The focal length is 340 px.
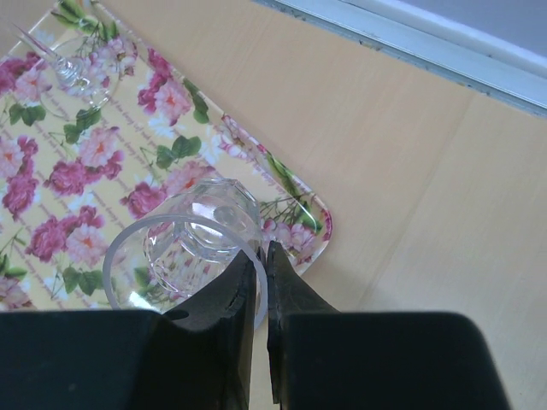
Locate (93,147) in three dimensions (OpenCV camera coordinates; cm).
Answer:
(-14.2, -4.7, 26.2)

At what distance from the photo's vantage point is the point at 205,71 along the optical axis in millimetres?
263

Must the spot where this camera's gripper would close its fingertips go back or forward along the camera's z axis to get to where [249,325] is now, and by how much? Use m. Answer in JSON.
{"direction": "back", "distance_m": 0.050}

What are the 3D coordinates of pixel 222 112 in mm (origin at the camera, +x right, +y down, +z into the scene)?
(-37, -67, 237)

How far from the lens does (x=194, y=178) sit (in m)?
0.246

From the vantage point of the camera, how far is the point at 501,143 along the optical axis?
0.223 m

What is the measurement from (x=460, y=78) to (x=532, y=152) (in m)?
0.070

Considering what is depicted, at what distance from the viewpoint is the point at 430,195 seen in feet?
0.735

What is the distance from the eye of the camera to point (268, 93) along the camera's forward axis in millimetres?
252

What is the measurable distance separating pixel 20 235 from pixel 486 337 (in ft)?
1.112

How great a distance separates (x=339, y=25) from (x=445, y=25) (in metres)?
0.077

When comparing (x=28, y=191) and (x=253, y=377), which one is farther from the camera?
(x=28, y=191)

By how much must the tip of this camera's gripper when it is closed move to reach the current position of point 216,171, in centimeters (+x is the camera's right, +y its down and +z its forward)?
(-3.7, -4.5, 9.6)

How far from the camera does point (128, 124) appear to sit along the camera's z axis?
0.856ft

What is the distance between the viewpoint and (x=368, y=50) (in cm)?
24.6

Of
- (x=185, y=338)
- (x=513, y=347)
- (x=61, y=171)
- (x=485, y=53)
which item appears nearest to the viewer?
(x=185, y=338)

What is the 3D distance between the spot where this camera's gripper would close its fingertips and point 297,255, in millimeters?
81

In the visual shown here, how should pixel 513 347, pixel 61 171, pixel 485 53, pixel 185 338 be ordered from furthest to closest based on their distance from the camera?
pixel 61 171, pixel 485 53, pixel 513 347, pixel 185 338

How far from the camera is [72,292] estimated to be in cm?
24.7

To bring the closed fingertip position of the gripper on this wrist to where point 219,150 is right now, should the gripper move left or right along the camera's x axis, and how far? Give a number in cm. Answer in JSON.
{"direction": "left", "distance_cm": 3.6}

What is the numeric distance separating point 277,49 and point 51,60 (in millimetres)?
192

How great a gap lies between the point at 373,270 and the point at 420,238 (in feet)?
0.122

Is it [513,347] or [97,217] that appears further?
[97,217]

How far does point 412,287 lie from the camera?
21.7 centimetres

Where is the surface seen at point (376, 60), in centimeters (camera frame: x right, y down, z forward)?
(7.4, -10.7, 24.4)

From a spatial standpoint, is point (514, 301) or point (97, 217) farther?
point (97, 217)

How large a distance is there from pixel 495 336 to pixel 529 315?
2.4 cm
